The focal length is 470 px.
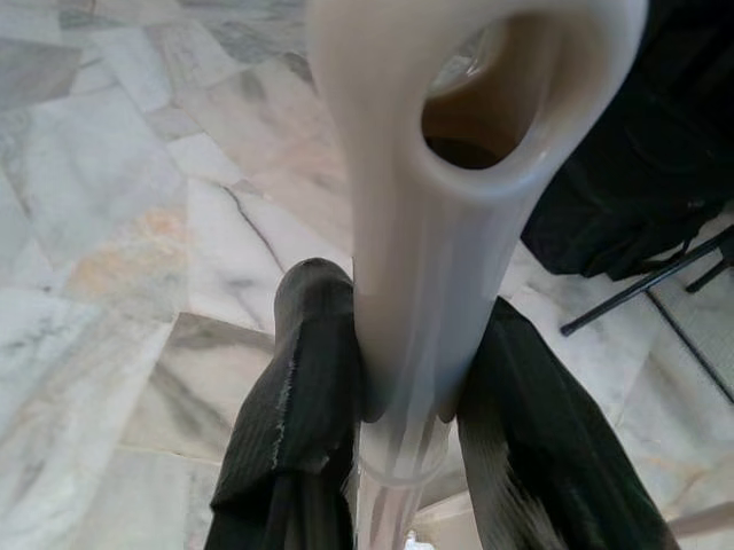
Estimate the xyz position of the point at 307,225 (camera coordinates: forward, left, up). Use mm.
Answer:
(1008, 137, 110)

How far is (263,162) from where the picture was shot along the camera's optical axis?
3.544 ft

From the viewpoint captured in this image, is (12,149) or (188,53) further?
(188,53)

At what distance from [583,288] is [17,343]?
3.671 ft

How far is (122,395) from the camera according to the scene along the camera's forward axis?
76.3cm

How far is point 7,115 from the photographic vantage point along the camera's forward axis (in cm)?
100.0

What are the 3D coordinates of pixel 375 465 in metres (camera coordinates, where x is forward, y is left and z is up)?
(0.104, -0.001, -0.043)

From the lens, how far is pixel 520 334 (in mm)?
68

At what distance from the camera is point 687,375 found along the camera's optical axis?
101.4 cm

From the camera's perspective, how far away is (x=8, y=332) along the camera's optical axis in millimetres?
781

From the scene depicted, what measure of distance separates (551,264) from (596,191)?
21.6 centimetres

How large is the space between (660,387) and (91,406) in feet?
3.53

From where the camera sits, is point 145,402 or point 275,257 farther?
point 275,257

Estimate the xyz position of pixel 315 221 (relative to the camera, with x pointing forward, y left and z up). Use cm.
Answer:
(101.8, 12.1, 11.9)

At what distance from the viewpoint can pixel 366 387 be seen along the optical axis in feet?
0.25

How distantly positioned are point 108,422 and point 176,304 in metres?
0.23

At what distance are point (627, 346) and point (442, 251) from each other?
110.7 centimetres

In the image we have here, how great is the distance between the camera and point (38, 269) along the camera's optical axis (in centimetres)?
84.3

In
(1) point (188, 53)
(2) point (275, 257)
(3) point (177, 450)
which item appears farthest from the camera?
(1) point (188, 53)

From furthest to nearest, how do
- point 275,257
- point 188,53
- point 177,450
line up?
point 188,53 → point 275,257 → point 177,450

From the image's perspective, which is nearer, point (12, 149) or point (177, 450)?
point (177, 450)

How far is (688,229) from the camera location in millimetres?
1058

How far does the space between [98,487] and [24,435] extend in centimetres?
14.1
